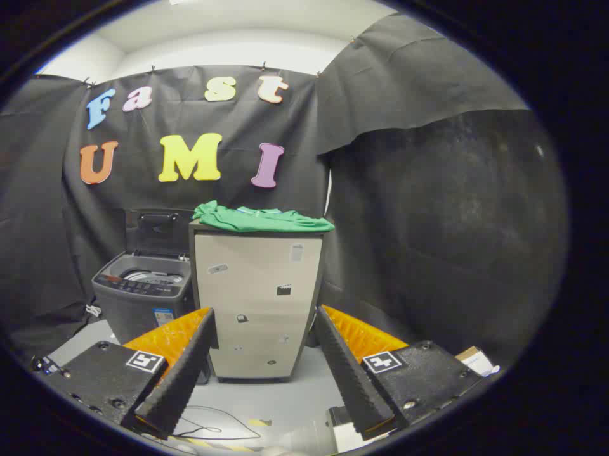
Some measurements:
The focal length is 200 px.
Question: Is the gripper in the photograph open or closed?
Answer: The gripper is open, with its two fingers spread apart.

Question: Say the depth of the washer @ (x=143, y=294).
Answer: 43.4 cm.

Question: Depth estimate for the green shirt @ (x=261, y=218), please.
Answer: 55.9 cm.

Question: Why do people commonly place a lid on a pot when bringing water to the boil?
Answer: A lid retains heat and steam, so the water boils sooner.

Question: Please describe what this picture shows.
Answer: The picture shows a wide-angle view past two gripper fingers toward a pale cabinet with green cloth on top, a dark washing machine with its lid raised, and colourful letters reading "Fast UMI" on black curtains.

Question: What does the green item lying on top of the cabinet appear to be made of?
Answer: It appears to be made of soft fabric.

